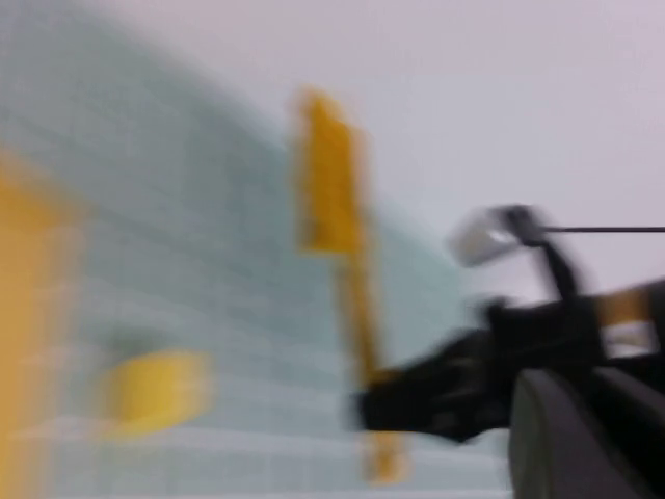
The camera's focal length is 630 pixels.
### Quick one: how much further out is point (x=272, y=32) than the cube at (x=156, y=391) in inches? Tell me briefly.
4.0 inches.

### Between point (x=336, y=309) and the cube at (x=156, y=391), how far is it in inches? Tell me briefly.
They're about 13.5 inches apart.

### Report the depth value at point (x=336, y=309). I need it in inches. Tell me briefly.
The depth is 30.3 inches.

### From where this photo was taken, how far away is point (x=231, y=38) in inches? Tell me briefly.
About 21.6 inches from the camera.

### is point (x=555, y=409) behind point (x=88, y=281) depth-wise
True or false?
False.

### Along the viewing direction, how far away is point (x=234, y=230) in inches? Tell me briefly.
Estimated at 25.3 inches.

